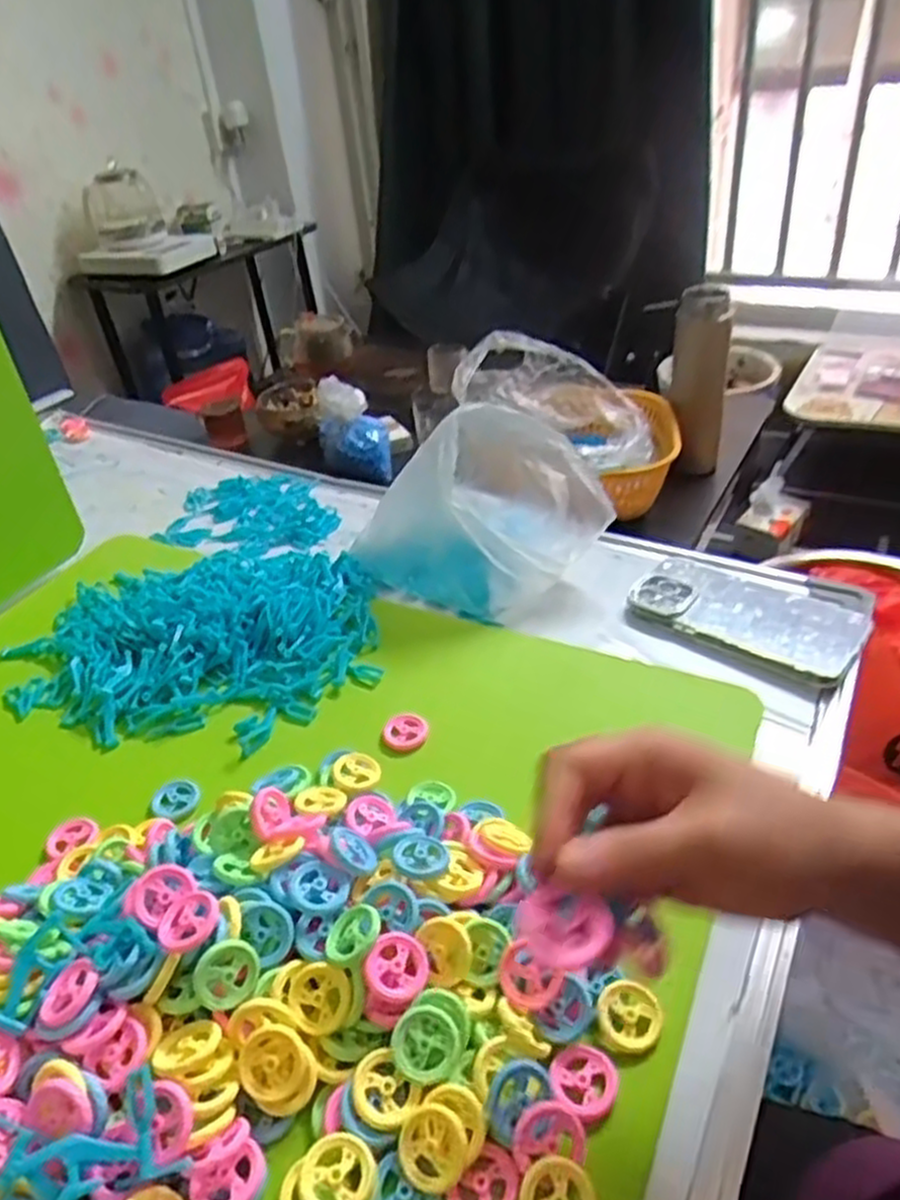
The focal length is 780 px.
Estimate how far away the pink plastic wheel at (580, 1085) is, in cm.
34.7
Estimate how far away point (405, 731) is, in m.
0.521
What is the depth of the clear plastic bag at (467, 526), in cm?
64.1
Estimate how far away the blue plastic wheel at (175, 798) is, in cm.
49.6
